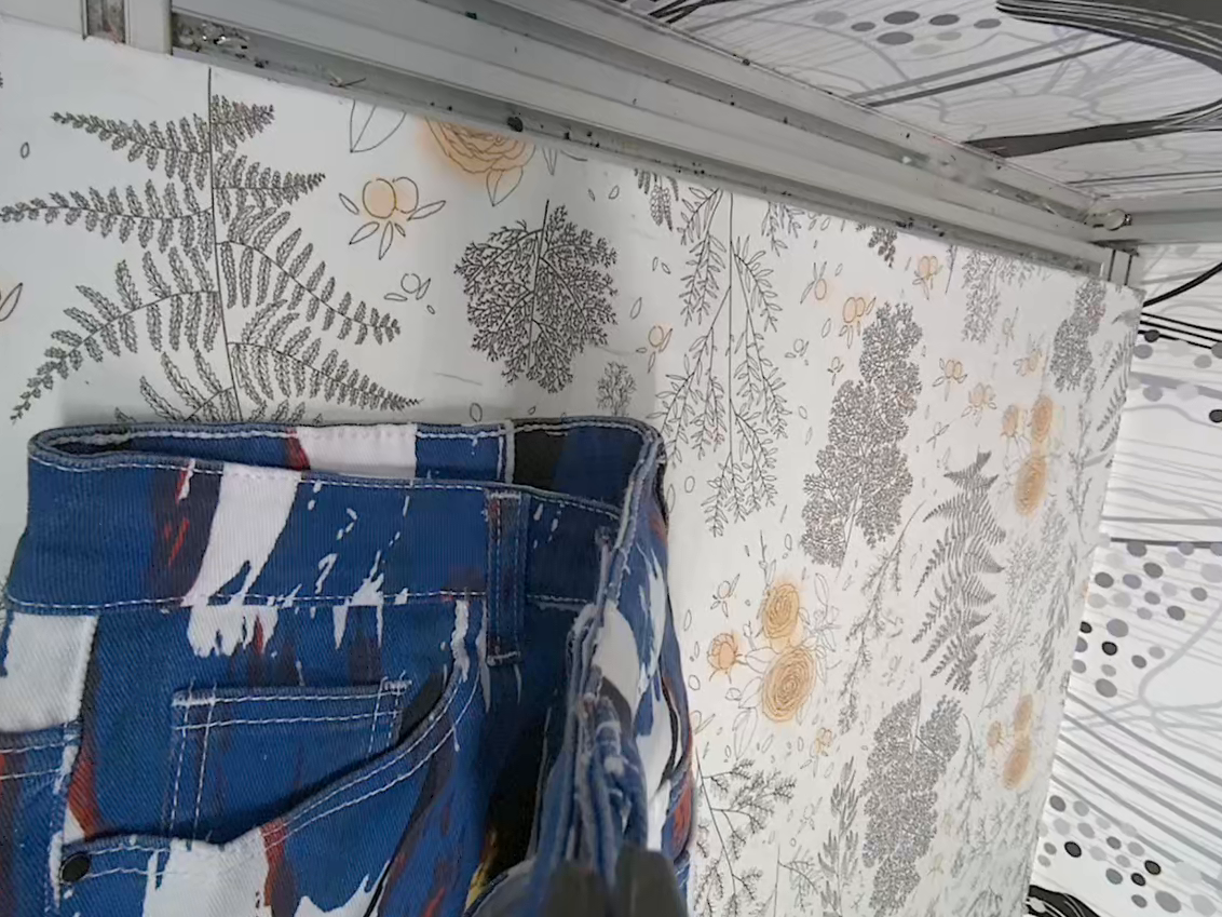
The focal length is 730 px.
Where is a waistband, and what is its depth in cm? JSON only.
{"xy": [180, 516], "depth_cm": 20.4}
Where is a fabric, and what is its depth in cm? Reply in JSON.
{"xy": [324, 661], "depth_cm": 23.6}
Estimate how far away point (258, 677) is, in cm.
22.5
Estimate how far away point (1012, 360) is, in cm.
45.1
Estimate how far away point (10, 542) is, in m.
0.187
